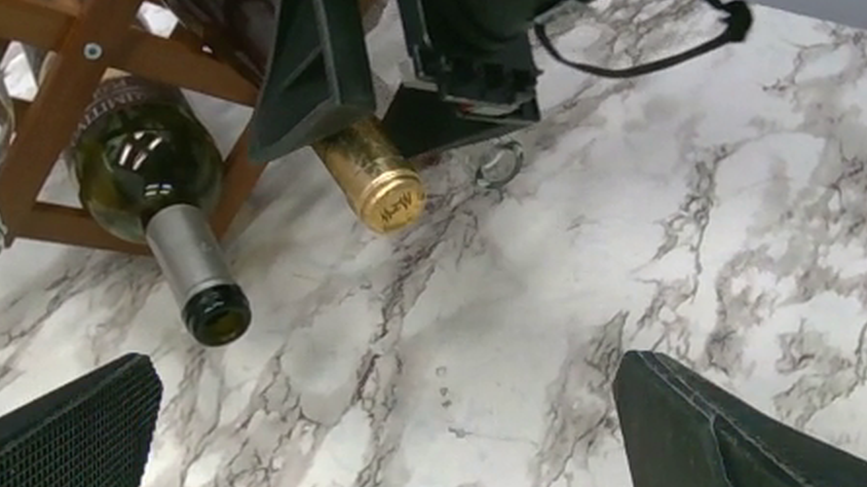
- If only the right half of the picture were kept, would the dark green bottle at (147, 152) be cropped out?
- yes
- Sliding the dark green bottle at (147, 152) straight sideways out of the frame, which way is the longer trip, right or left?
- right
